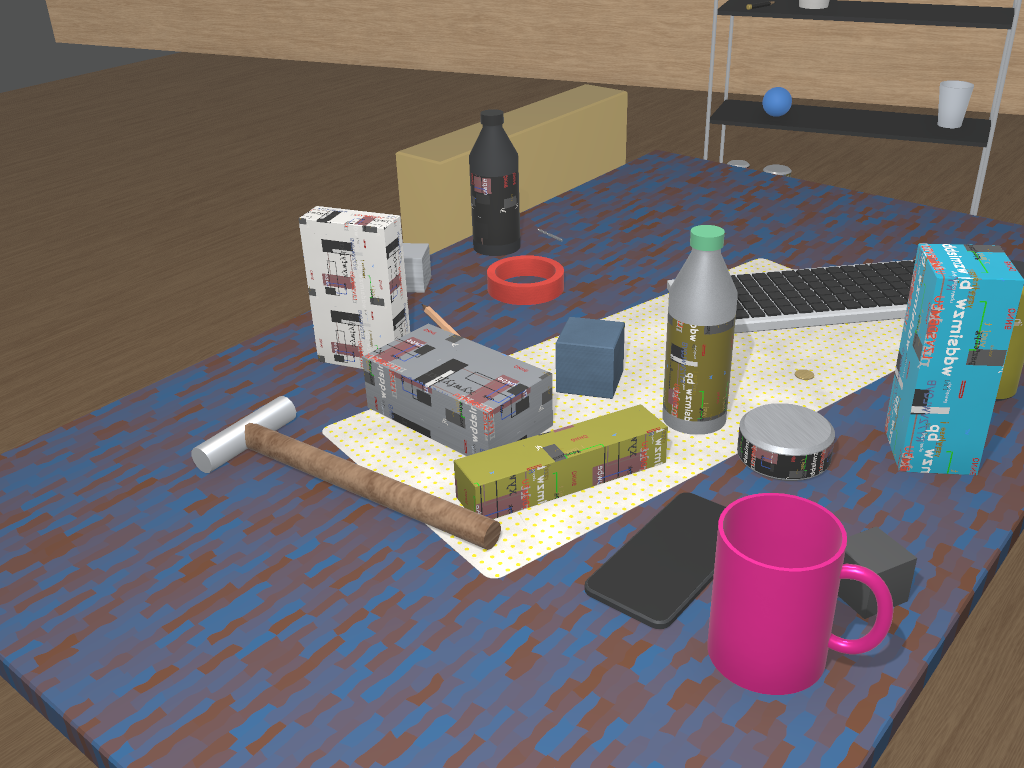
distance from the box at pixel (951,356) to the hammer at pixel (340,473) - 0.536 metres
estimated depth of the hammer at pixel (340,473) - 0.918 metres
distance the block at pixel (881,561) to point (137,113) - 4.353 metres
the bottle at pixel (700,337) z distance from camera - 0.942 metres
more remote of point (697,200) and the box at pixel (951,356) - Point (697,200)
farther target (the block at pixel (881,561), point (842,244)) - Point (842,244)
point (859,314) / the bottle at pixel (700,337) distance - 0.331 metres
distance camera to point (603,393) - 1.055 metres
